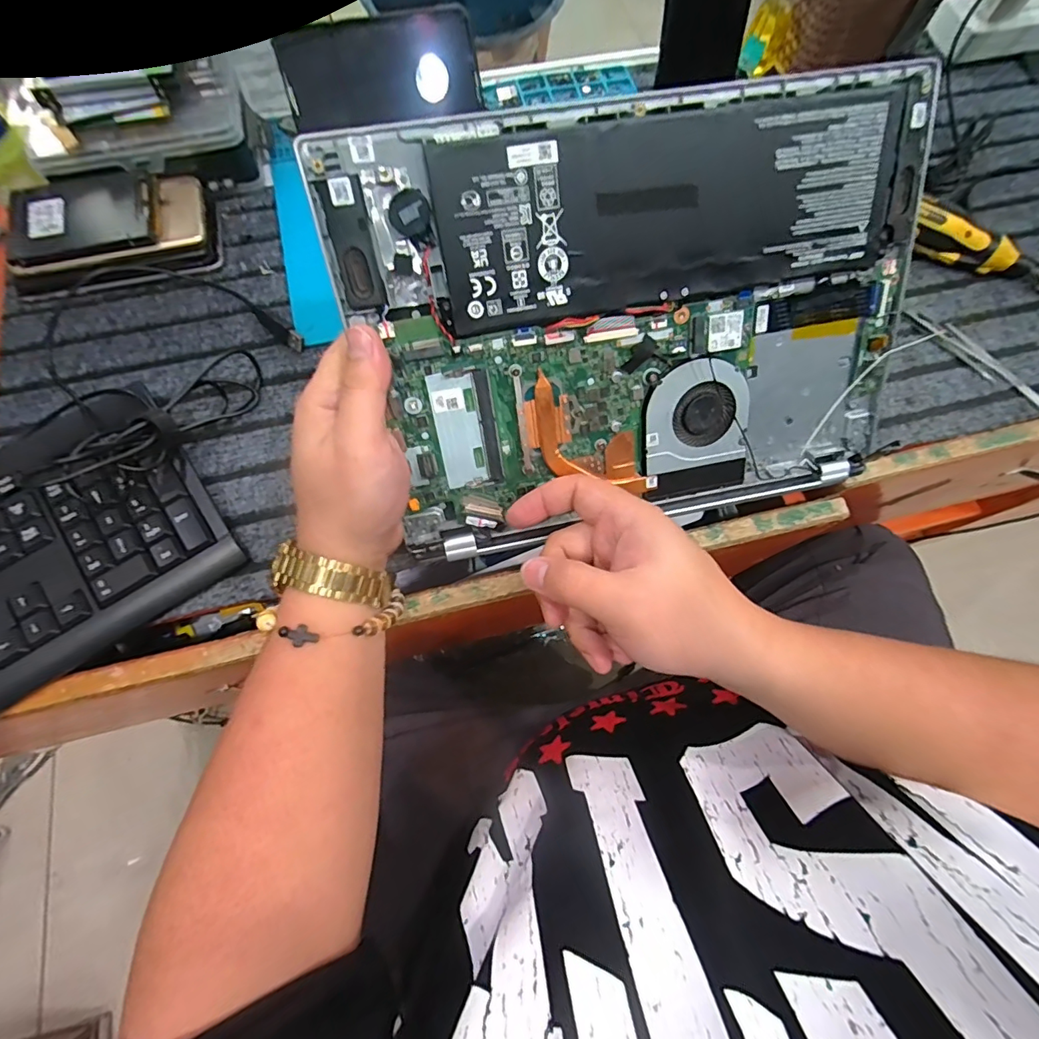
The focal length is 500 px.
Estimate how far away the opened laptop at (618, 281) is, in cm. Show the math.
Opposite edges: (296, 160), (940, 82)
Real size ≈ 37.3 cm
Size in the image = √((940 − 296)² + (160 − 82)²) = 649 px
Distance from the camera = focal length × real size ÷ size in the image = 500 × 37.3 ÷ 649 = 28.7 cm
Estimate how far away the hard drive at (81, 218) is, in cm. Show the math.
Opposite edges: (8, 230), (153, 202)
Real size ≈ 10.9 cm
Size in the image = √((153 − 8)² + (230 − 202)²) = 148 px
Distance from the camera = focal length × real size ÷ size in the image = 500 × 10.9 ÷ 148 = 36.8 cm
